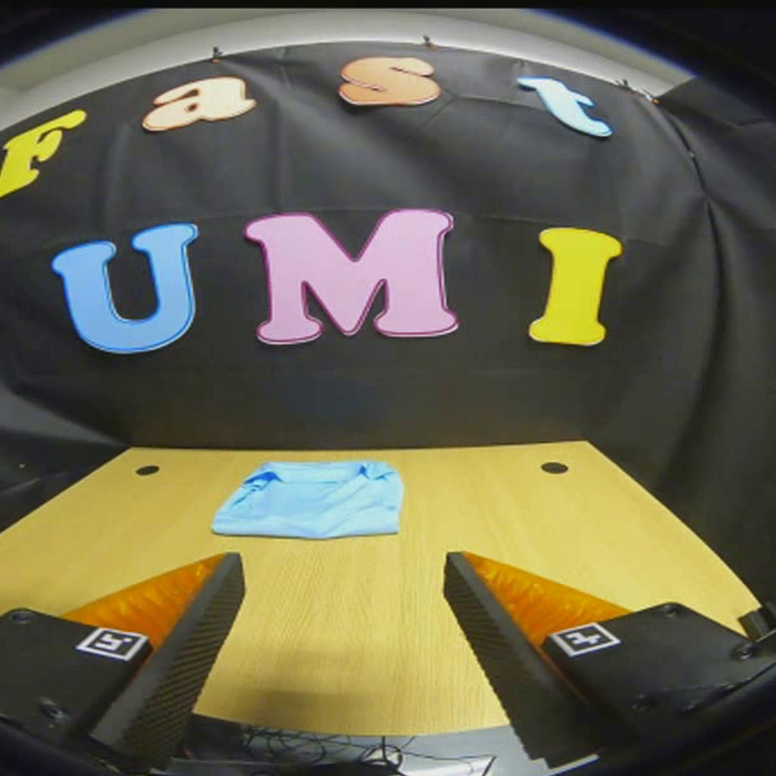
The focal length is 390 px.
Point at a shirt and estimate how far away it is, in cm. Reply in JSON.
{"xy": [311, 500], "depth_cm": 68.8}
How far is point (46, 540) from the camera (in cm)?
55.8
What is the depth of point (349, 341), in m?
0.72
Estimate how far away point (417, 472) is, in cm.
75.4
